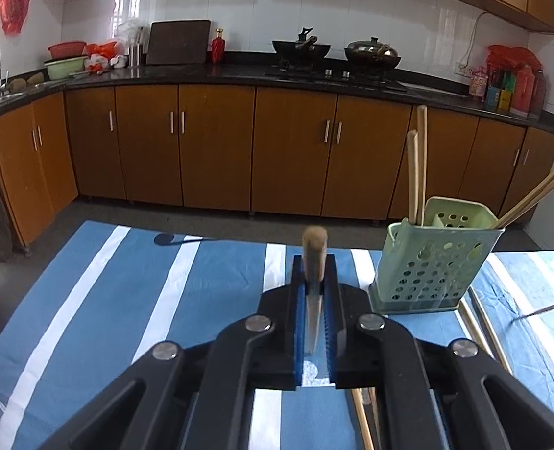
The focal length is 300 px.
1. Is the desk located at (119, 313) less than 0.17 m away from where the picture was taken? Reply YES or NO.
NO
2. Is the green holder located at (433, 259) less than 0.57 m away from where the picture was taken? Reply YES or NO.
YES
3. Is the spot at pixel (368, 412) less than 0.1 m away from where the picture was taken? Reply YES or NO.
NO
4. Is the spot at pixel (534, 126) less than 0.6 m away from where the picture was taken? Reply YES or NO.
NO
